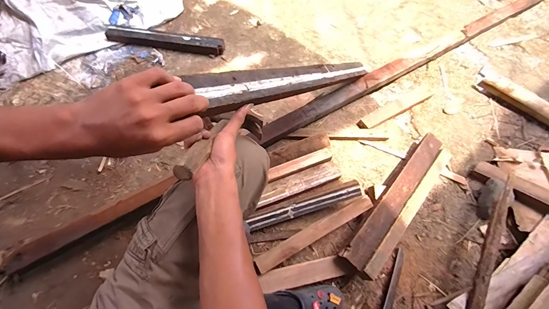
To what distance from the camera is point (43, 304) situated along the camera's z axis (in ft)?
2.521

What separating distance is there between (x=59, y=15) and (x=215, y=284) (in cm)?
131.4

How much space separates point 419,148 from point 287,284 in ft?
2.021

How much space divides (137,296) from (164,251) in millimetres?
73

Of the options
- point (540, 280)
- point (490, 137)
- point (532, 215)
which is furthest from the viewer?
point (490, 137)

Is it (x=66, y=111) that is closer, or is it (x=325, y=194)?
(x=66, y=111)

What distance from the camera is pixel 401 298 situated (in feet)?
2.718

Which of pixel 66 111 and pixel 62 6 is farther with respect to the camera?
pixel 62 6

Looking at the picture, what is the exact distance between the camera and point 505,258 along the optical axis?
0.851m

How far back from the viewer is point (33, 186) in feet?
3.033

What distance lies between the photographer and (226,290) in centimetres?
35.7

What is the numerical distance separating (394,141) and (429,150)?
121 millimetres

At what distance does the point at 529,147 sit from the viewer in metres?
1.089

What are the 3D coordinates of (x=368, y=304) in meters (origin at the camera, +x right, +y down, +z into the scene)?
(0.264, 0.425, 0.833)

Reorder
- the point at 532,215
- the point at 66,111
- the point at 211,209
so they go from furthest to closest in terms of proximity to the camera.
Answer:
the point at 532,215 > the point at 211,209 > the point at 66,111

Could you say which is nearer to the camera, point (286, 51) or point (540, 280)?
point (540, 280)

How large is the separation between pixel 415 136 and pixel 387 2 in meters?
0.726

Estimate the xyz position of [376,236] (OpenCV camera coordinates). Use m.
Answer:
(0.282, 0.226, 0.814)

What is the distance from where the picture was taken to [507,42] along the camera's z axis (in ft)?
4.336

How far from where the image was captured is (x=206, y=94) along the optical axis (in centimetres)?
37.3

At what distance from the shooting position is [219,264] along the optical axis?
36.6 cm

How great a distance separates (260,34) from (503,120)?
1.028 metres

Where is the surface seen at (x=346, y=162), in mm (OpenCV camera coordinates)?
(248, 29, 1015)
